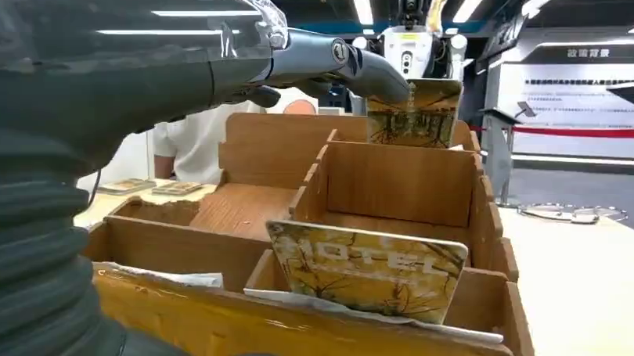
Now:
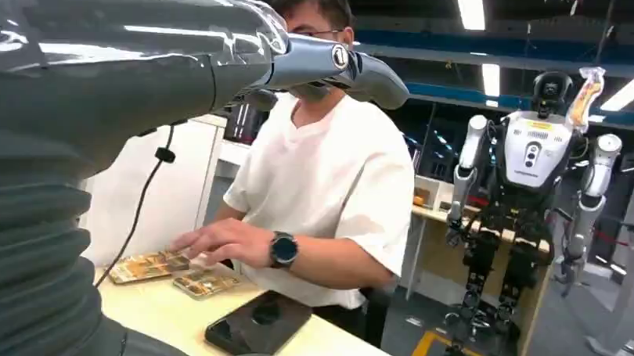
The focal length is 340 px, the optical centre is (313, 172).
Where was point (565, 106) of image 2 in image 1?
[424, 17]
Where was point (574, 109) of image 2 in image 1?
[430, 18]
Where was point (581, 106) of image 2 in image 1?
[435, 14]
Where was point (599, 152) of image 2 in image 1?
[453, 51]
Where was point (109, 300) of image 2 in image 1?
[106, 208]
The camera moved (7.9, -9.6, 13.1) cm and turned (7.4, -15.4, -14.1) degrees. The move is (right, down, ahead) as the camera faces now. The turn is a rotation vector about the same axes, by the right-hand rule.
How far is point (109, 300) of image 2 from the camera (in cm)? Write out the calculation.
Match in image 1: (106, 208)
Lens distortion: small
With the camera's turn undone = (106, 208) rotated by (-7.4, 15.4, 14.1) degrees = (206, 210)
Parallax in x = 206 − 109 = 97 px
Pixels from centre = 206 − 313 = -107 px
Depth = (focal length × move right − pixels from centre × move ahead) ÷ parallax = (340 × 7.9 − (-107) × 13.1) ÷ 97 = (2686 − (-1401.7)) ÷ 97 = 4087.7 ÷ 97 = 42.1 cm
